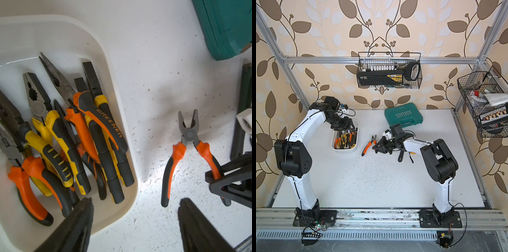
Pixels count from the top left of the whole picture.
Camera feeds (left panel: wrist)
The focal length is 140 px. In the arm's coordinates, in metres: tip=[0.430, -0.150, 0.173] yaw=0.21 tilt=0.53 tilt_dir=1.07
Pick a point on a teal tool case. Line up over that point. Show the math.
Teal tool case: at (240, 25)
Going straight down, the gripper lands at: (109, 159)
Gap right in the image ≈ 0.231 m
Gap up in the image ≈ 0.199 m
Image right, in the arm's axes = (cos(yaw), sin(yaw)) = (cos(0.21), sin(0.21)) = (0.978, 0.208)
Image up, in the arm's axes = (-sin(yaw), cos(yaw)) = (-0.208, 0.978)
Move = gap right × image right + gap up × image up = 0.231 × (0.978, 0.208) + 0.199 × (-0.208, 0.978) = (0.185, 0.243) m
New position = tip + move = (0.430, -0.150) + (0.185, 0.243) = (0.615, 0.093) m
Distance to move = √(0.185² + 0.243²) = 0.305 m
Already lined up (within 0.02 m)? 0.305 ≥ 0.02, so no
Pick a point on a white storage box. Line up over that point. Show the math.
White storage box: at (1, 32)
Going straight down, the gripper lands at: (109, 159)
Gap right in the image ≈ -0.107 m
Gap up in the image ≈ 0.134 m
Image right, in the arm's axes = (cos(yaw), sin(yaw)) = (cos(0.21), sin(0.21)) = (0.978, 0.208)
Image up, in the arm's axes = (-sin(yaw), cos(yaw)) = (-0.208, 0.978)
Move = gap right × image right + gap up × image up = -0.107 × (0.978, 0.208) + 0.134 × (-0.208, 0.978) = (-0.133, 0.109) m
New position = tip + move = (0.430, -0.150) + (-0.133, 0.109) = (0.297, -0.041) m
Distance to move = √((-0.133)² + 0.109²) = 0.172 m
Already lined up (within 0.02 m)? 0.172 ≥ 0.02, so no
